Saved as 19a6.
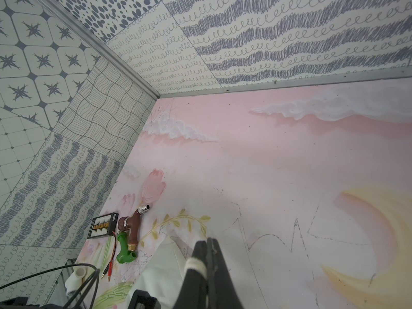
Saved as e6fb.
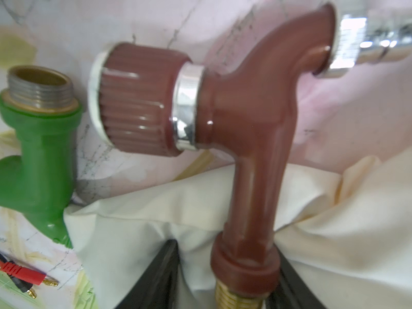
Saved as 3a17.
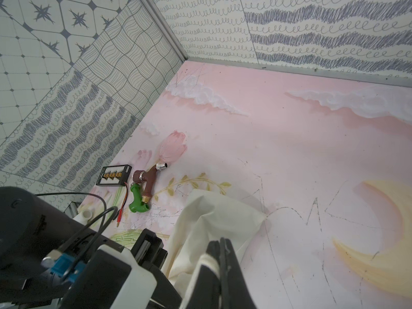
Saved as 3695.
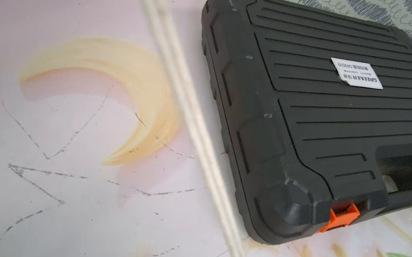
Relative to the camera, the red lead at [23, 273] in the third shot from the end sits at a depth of 0.175 m.
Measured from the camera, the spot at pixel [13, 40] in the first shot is 0.490 m away.
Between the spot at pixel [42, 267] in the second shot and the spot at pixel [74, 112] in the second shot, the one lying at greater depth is the spot at pixel [42, 267] in the second shot.
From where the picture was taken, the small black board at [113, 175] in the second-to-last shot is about 0.629 m away.
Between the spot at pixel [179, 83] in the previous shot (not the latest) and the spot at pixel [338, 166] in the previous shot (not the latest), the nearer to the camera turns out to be the spot at pixel [338, 166] in the previous shot (not the latest).
